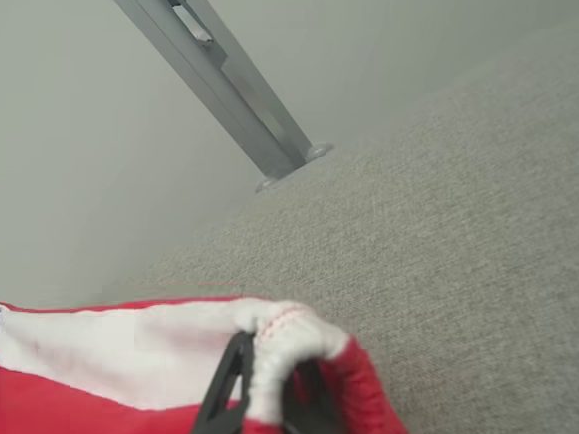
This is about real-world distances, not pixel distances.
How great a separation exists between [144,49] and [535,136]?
1.500ft

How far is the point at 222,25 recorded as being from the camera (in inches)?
21.01

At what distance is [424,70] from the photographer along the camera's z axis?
0.544 m

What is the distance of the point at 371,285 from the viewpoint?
0.579ft

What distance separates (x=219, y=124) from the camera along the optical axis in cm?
59.2

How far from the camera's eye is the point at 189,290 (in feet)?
0.862

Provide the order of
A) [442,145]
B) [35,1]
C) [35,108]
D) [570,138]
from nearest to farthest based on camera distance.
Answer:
1. [570,138]
2. [442,145]
3. [35,1]
4. [35,108]

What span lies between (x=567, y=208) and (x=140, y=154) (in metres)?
0.544

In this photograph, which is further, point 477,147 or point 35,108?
point 35,108

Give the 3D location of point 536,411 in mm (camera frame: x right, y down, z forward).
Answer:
(57, 45, 111)

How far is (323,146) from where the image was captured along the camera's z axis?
60.6 centimetres

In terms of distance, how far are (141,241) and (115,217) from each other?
50 mm

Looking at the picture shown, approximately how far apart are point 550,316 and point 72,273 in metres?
0.753

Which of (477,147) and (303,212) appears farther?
(303,212)

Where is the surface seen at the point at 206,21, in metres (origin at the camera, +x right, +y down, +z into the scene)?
(-0.086, -0.196, 0.534)

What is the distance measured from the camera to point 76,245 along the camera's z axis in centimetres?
71.7

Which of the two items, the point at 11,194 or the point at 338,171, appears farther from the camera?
the point at 11,194

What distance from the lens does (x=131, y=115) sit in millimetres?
590

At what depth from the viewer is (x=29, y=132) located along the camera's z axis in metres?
0.610

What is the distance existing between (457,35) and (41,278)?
67.0cm

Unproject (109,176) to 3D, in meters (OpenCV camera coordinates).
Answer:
(-0.233, -0.052, 0.641)

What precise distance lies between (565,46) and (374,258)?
0.122 metres

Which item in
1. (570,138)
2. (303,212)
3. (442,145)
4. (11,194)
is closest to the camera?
(570,138)
